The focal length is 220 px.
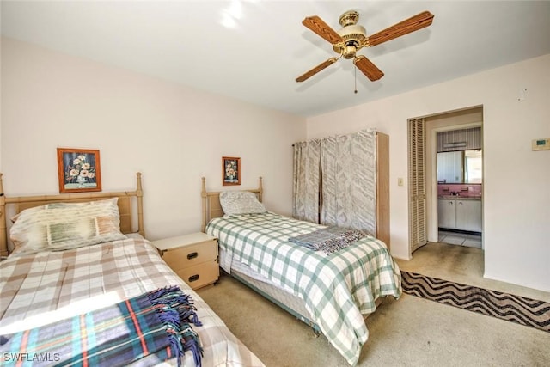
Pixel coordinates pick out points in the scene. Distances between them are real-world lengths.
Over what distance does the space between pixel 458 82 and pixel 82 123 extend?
437 centimetres

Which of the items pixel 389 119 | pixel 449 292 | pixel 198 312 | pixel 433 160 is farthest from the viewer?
pixel 433 160

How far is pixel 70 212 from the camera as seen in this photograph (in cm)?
190

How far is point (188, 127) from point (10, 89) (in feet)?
5.08

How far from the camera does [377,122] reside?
11.7 feet

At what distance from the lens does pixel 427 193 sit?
4.18 m

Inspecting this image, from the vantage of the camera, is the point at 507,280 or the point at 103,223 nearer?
the point at 103,223

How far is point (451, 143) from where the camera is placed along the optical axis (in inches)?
199

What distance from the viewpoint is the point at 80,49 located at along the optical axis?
2105mm

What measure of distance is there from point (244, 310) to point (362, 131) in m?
2.81

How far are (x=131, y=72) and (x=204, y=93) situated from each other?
0.89m

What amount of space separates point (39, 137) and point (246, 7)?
218 cm

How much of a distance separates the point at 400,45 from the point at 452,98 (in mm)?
1377

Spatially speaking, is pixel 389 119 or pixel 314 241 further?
pixel 389 119

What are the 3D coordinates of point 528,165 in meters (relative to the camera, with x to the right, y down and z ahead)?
(2.75, -0.20, 2.40)

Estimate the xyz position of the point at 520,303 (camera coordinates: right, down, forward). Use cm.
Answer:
(238, 117, 214)

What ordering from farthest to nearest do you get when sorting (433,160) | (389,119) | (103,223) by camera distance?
(433,160) > (389,119) > (103,223)

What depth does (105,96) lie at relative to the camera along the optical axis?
2367 millimetres

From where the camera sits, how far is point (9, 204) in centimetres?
191

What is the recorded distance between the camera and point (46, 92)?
6.80 ft

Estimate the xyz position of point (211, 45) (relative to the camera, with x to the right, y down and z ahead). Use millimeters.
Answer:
(-591, -1287, 2068)

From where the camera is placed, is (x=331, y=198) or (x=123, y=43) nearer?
(x=123, y=43)

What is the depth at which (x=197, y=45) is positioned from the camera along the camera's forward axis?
2055mm
